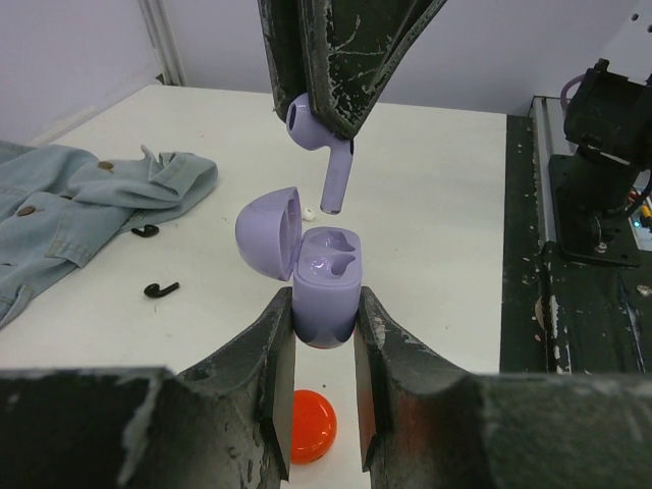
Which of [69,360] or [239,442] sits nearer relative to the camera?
[239,442]

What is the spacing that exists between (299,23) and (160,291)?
336 millimetres

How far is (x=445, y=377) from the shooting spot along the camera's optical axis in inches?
2.72

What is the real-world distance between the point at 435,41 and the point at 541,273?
1.513 feet

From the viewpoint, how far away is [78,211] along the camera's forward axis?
1.396ft

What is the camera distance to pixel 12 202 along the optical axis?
1.520ft

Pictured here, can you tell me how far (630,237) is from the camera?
0.396 meters

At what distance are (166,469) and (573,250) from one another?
0.432 meters

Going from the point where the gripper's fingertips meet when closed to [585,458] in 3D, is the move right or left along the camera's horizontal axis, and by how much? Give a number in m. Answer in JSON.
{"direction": "right", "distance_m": 0.022}

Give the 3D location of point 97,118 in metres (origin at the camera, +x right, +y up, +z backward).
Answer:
(-0.418, 0.222, -0.699)

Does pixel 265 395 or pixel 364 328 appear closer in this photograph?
pixel 265 395

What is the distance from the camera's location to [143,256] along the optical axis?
16.78 inches

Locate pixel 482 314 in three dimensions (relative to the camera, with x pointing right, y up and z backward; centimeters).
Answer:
(13.2, -6.2, -35.0)

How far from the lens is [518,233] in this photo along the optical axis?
1.441ft

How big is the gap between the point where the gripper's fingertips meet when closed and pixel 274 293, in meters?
0.237

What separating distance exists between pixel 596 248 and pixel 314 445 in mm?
328

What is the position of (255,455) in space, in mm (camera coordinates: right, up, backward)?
(-12, -34, -63)

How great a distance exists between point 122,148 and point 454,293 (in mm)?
540

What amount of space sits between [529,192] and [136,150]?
0.566 metres

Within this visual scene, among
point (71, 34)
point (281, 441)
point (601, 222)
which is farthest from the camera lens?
point (71, 34)

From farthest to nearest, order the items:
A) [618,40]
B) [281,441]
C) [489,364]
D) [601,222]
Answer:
[601,222], [618,40], [489,364], [281,441]

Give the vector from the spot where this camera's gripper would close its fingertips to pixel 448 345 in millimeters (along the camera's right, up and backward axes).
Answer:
(99, -65, -179)

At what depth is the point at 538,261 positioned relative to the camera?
408 mm

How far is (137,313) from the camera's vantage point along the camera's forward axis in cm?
36.8

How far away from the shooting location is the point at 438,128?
0.609 meters

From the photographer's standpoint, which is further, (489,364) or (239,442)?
(489,364)

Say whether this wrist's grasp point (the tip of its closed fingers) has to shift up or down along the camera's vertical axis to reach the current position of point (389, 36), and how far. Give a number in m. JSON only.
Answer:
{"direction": "up", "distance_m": 0.071}
